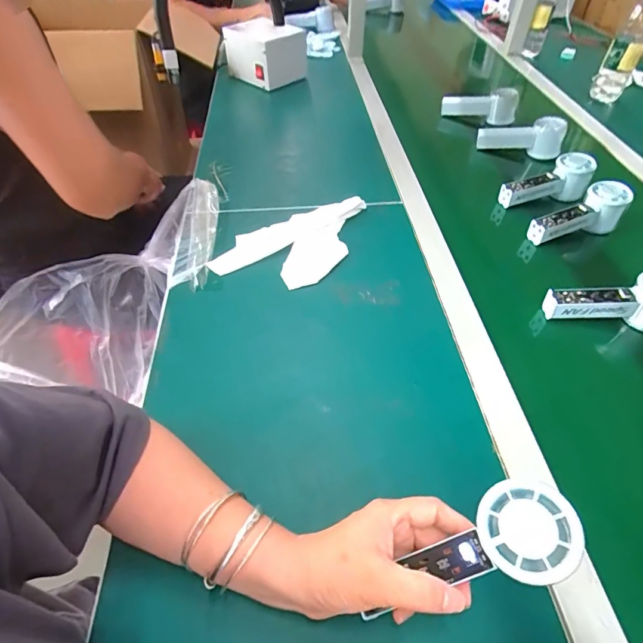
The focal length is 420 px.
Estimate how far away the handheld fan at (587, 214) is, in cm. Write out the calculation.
Opposite edges: (536, 246), (631, 189)
Real size ≈ 16.7 cm
Size in the image = √((631 − 536)² + (246 − 189)²) = 111 px
Depth = focal length × real size / size in the image = 420 × 16.7 / 111 = 63.2 cm
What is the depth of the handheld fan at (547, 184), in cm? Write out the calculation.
Opposite edges: (504, 208), (596, 161)
Real size ≈ 17.1 cm
Size in the image = √((596 − 504)² + (208 − 161)²) = 103 px
Depth = focal length × real size / size in the image = 420 × 17.1 / 103 = 69.7 cm
